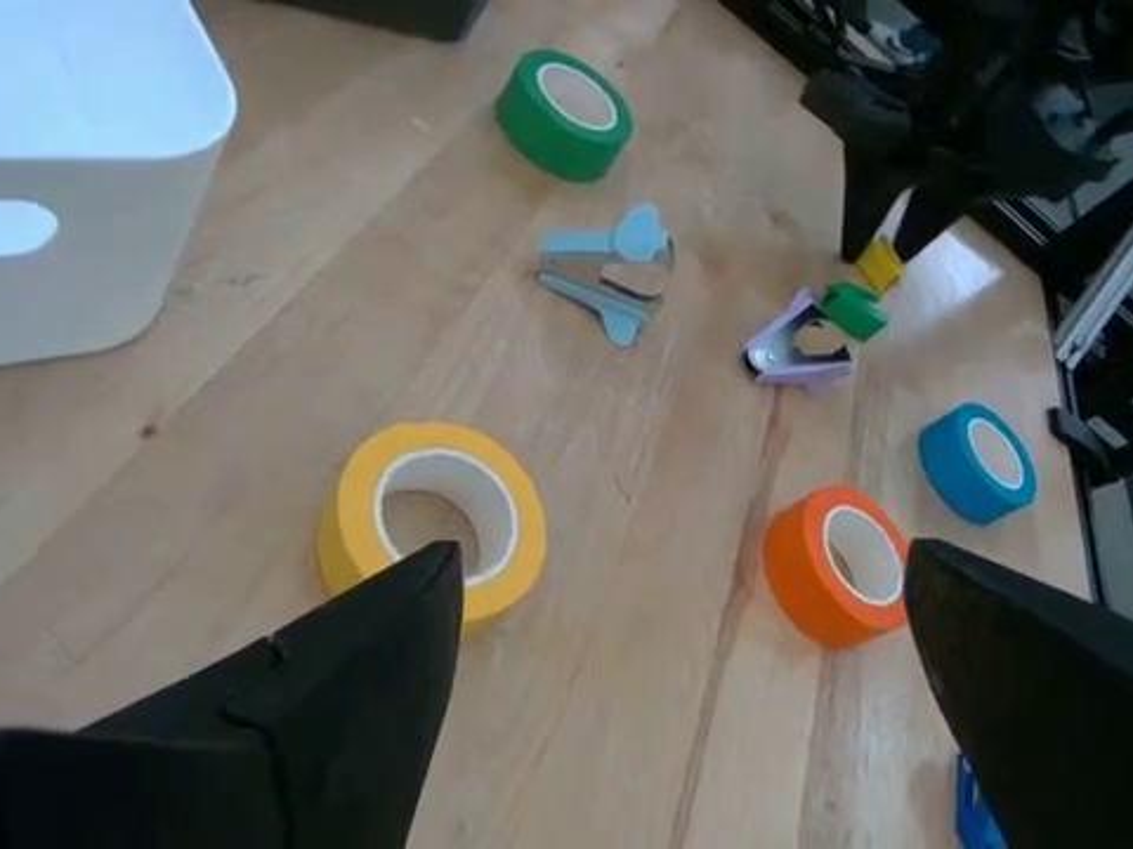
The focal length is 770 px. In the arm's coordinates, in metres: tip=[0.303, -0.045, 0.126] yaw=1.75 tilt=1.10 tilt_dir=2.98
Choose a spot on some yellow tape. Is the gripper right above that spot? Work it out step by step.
Yellow tape: pixel (440, 458)
Where the gripper would land: (378, 762)
Gap right in the image ≈ -0.004 m
Gap up in the image ≈ 0.079 m
Image right, in the arm's axes = (cos(yaw), sin(yaw)) = (cos(1.75), sin(1.75)) = (-0.178, 0.984)
Image up, in the arm's axes = (-sin(yaw), cos(yaw)) = (-0.984, -0.178)
Move = gap right × image right + gap up × image up = -0.004 × (-0.178, 0.984) + 0.079 × (-0.984, -0.178) = (-0.077, -0.018) m
New position = tip + move = (0.303, -0.045) + (-0.077, -0.018) = (0.226, -0.063) m
Distance to move = √((-0.077)² + (-0.018)²) = 0.079 m
Lined up (within 0.02 m)? 0.079 ≥ 0.02, so no
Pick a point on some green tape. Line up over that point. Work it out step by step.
Green tape: pixel (565, 114)
Where the gripper would land: (378, 762)
Gap right in the image ≈ 0.025 m
Gap up in the image ≈ 0.276 m
Image right, in the arm's axes = (cos(yaw), sin(yaw)) = (cos(1.75), sin(1.75)) = (-0.178, 0.984)
Image up, in the arm's axes = (-sin(yaw), cos(yaw)) = (-0.984, -0.178)
Move = gap right × image right + gap up × image up = 0.025 × (-0.178, 0.984) + 0.276 × (-0.984, -0.178) = (-0.276, -0.025) m
New position = tip + move = (0.303, -0.045) + (-0.276, -0.025) = (0.027, -0.070) m
Distance to move = √((-0.276)² + (-0.025)²) = 0.277 m
Lined up to begin with (within 0.02 m)? 0.277 ≥ 0.02, so no
